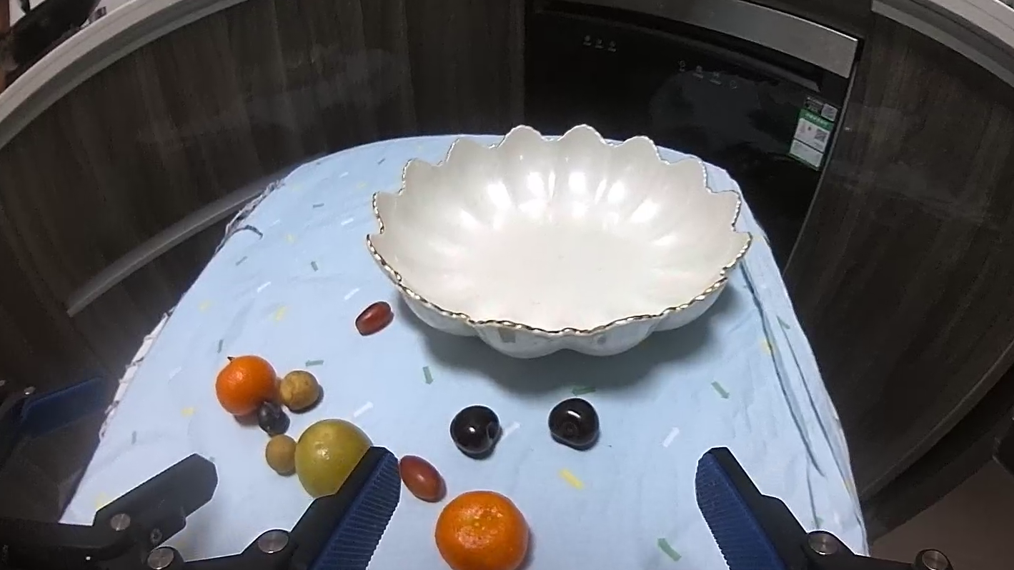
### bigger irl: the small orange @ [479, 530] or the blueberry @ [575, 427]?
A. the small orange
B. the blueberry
A.

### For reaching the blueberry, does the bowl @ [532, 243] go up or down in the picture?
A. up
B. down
B.

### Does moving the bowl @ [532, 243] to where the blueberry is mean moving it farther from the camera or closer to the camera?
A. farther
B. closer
B.

